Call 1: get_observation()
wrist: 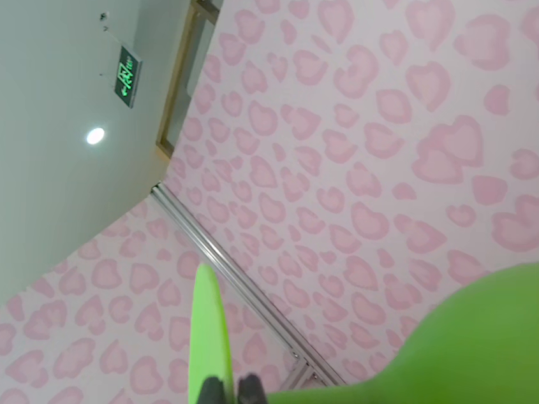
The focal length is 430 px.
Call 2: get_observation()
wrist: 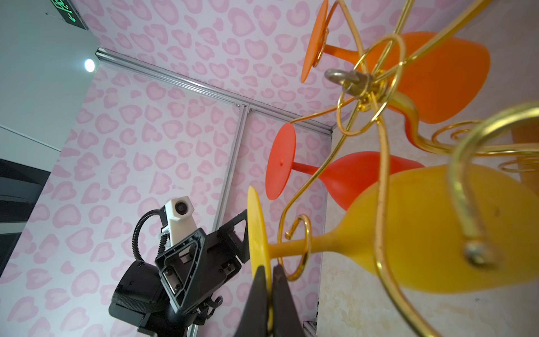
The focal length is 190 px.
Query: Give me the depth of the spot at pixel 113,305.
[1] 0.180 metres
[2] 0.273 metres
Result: [2] 0.273 metres
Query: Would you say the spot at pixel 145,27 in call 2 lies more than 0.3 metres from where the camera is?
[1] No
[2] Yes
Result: [2] Yes
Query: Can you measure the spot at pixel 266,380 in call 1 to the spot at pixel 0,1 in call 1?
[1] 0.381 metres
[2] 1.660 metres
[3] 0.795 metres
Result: [2] 1.660 metres
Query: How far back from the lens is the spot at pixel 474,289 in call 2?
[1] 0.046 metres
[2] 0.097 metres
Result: [2] 0.097 metres
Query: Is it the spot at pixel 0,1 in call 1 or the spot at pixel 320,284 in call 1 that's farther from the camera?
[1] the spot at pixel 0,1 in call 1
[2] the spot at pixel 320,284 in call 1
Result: [1] the spot at pixel 0,1 in call 1
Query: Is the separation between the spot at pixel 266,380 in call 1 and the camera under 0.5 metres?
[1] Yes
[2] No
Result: [2] No
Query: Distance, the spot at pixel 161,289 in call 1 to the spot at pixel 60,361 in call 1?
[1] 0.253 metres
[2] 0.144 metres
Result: [1] 0.253 metres
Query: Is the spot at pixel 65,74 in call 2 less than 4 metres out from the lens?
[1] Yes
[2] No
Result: [1] Yes
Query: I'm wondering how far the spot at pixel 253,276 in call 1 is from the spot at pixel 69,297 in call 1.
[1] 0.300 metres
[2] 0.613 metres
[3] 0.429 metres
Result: [3] 0.429 metres
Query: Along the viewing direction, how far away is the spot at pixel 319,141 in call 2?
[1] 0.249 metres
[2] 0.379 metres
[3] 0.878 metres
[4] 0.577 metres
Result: [3] 0.878 metres
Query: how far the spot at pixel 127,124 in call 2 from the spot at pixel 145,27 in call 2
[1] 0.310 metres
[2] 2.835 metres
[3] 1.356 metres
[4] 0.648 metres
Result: [1] 0.310 metres
